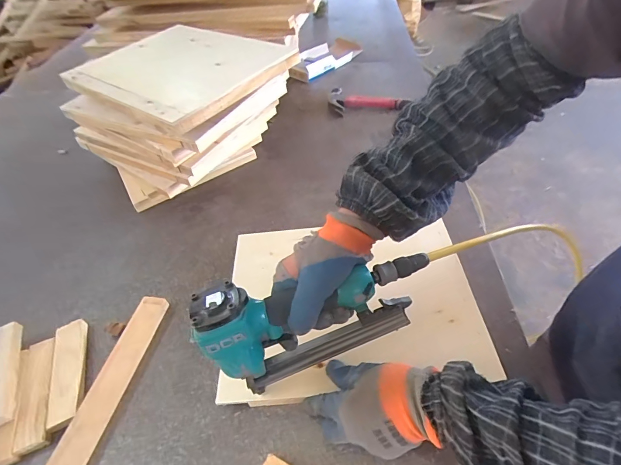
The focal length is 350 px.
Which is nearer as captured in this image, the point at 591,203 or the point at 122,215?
the point at 122,215

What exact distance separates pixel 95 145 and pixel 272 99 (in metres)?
0.410

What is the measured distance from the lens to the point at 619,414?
0.267 meters

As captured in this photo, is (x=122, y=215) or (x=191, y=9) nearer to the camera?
(x=122, y=215)

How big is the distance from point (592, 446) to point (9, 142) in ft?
4.596

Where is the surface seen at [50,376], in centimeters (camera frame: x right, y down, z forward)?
(-37.7, 20.9, 50.7)

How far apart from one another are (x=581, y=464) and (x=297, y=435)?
0.287 m

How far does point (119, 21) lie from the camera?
1.242 m

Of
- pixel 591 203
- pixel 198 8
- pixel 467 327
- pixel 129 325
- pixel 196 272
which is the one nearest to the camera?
pixel 467 327

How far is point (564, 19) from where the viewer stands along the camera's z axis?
27.3 centimetres

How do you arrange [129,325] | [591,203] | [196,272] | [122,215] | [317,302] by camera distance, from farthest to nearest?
[591,203] > [122,215] > [196,272] > [129,325] > [317,302]

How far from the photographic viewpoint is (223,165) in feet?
2.642

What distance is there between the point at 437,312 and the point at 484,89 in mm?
299

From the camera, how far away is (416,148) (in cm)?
35.7

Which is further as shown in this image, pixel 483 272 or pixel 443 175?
pixel 483 272

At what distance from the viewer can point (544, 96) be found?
13.07 inches

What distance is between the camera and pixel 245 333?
1.156 feet

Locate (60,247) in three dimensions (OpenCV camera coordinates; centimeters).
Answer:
(-50.5, 3.0, 70.7)

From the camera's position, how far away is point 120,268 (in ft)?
2.135

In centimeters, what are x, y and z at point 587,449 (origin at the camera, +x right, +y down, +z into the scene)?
(20.5, 16.1, 25.9)

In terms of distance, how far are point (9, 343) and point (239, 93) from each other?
525 millimetres

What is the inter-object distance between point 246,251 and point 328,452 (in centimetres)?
32.1

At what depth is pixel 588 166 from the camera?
1.811 meters
